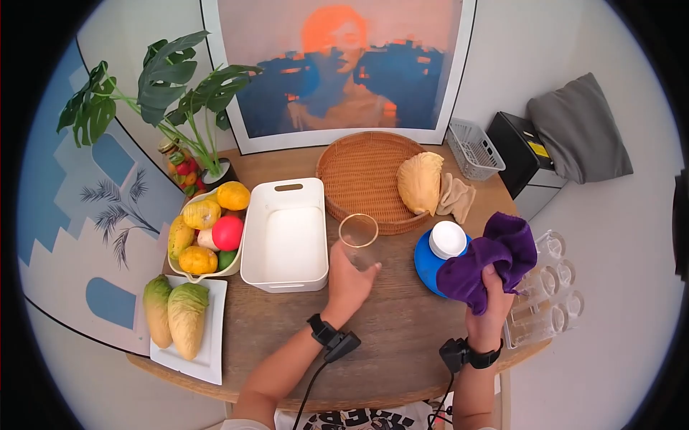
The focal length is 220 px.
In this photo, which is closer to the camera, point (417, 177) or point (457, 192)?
point (417, 177)

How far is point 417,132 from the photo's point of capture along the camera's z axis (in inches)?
26.38

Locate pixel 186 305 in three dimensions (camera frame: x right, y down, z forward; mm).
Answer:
(-325, 157, 319)

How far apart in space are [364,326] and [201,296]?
35.1 cm

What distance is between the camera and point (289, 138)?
66.1cm

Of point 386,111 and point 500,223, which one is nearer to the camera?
point 500,223

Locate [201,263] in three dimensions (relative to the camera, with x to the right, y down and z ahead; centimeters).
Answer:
(-31.1, 7.9, 37.0)

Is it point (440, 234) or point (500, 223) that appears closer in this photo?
point (500, 223)

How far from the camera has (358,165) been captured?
633 mm

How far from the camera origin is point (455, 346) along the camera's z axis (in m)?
0.273

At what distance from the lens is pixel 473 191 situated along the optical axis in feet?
1.838

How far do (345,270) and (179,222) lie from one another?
15.47 inches

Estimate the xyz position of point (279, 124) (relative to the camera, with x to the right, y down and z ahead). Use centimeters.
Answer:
(-22.2, -30.6, 59.5)

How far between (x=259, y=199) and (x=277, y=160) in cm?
21.0

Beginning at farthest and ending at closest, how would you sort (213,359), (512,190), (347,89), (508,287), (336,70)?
1. (512,190)
2. (347,89)
3. (336,70)
4. (213,359)
5. (508,287)

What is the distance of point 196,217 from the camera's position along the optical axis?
0.371 m

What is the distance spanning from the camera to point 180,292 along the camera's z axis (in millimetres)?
332

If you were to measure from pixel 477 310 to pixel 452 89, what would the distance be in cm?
60.3

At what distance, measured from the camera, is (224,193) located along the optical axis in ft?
1.327

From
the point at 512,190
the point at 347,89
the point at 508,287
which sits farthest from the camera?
the point at 512,190

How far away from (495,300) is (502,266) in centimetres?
4.3

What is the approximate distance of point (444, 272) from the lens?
0.240 m

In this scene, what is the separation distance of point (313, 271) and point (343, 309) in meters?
0.135
